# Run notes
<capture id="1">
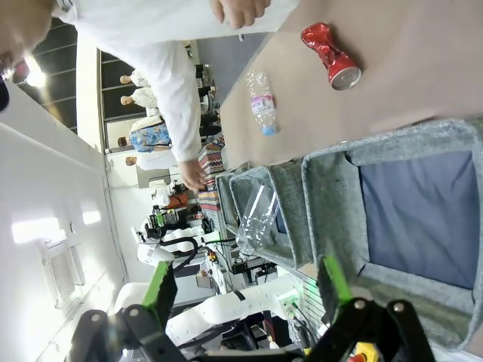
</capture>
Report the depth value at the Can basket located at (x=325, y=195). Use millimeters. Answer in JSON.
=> {"estimate_mm": 420}
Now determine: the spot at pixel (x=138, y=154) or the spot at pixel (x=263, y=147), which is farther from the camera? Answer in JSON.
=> {"estimate": "spot at pixel (x=138, y=154)"}
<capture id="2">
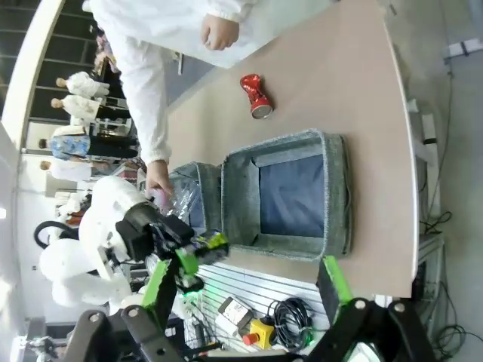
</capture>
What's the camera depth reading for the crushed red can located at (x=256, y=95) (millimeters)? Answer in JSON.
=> {"estimate_mm": 630}
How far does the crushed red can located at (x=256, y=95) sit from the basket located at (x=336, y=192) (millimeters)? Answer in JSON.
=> {"estimate_mm": 329}
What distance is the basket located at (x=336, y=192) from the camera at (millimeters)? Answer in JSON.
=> {"estimate_mm": 429}
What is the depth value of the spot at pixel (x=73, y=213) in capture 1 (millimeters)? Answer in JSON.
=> {"estimate_mm": 3449}
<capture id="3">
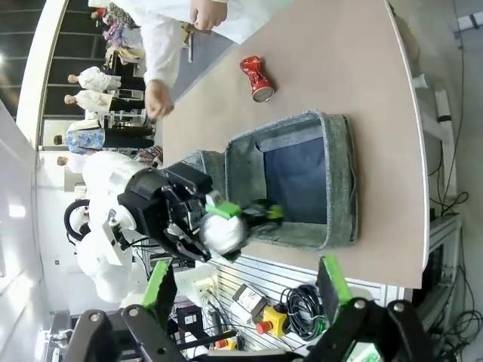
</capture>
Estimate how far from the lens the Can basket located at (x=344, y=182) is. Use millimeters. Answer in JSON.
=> {"estimate_mm": 401}
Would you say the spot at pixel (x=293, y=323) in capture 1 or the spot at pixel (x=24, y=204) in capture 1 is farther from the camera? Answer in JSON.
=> {"estimate": "spot at pixel (x=24, y=204) in capture 1"}
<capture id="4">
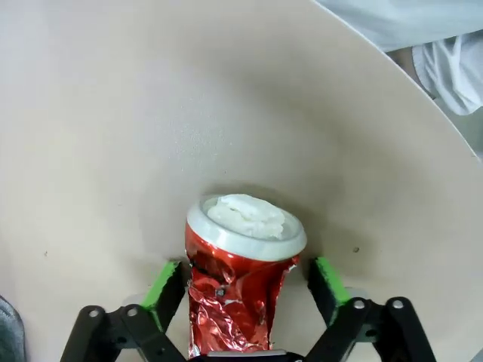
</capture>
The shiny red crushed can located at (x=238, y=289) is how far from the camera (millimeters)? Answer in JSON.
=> {"estimate_mm": 105}
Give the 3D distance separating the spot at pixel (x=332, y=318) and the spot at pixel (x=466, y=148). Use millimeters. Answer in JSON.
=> {"estimate_mm": 133}
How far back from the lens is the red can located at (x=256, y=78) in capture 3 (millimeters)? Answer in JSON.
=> {"estimate_mm": 595}
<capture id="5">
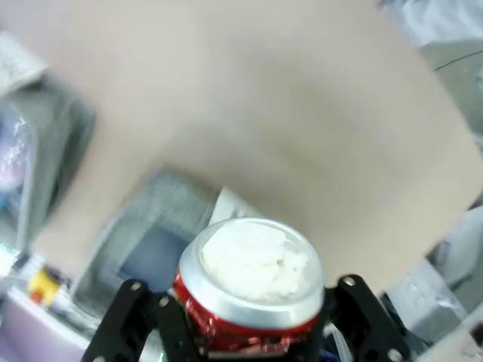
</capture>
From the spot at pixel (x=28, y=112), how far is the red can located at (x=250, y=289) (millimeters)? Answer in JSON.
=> {"estimate_mm": 267}
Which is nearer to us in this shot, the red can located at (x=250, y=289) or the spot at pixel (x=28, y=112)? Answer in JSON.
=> {"estimate": "red can located at (x=250, y=289)"}
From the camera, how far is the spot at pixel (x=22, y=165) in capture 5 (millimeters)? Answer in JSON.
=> {"estimate_mm": 282}
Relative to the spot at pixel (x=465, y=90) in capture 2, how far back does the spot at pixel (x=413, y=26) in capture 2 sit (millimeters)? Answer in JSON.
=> {"estimate_mm": 143}
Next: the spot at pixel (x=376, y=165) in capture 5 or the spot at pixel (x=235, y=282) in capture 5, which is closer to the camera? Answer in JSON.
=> {"estimate": "spot at pixel (x=235, y=282) in capture 5"}
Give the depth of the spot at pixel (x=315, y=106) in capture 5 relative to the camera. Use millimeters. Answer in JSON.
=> {"estimate_mm": 275}
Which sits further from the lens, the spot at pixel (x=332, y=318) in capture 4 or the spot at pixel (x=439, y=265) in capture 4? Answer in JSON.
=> {"estimate": "spot at pixel (x=439, y=265) in capture 4"}
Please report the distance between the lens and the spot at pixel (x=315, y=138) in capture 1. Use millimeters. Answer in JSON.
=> {"estimate_mm": 522}
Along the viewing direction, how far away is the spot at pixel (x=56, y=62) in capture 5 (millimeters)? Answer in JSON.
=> {"estimate_mm": 247}
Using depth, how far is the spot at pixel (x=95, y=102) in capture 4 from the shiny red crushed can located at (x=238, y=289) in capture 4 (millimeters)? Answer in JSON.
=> {"estimate_mm": 114}
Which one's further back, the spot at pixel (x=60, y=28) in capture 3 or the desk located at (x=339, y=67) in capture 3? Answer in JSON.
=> {"estimate": "spot at pixel (x=60, y=28) in capture 3"}
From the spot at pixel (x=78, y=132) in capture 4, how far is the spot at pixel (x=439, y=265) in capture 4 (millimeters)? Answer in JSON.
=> {"estimate_mm": 245}
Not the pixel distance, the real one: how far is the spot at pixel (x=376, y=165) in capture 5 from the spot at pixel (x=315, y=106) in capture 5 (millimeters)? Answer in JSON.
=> {"estimate_mm": 107}
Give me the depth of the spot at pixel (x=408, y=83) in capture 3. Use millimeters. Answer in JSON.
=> {"estimate_mm": 335}
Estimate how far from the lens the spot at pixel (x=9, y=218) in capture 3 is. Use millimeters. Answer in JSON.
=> {"estimate_mm": 3060}
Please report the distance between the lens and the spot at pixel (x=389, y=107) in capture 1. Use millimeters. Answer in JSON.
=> {"estimate_mm": 322}
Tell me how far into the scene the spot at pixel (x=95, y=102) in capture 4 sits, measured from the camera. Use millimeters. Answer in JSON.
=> {"estimate_mm": 121}
